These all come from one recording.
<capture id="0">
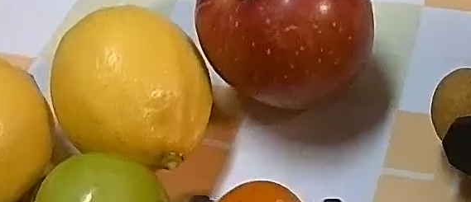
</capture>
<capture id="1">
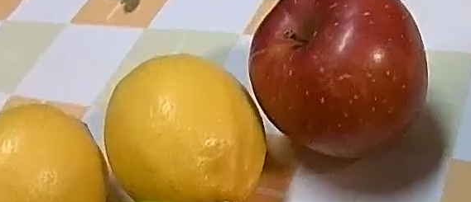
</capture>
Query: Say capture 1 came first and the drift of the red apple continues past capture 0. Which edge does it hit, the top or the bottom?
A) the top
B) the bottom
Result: A
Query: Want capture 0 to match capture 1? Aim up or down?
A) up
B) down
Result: A
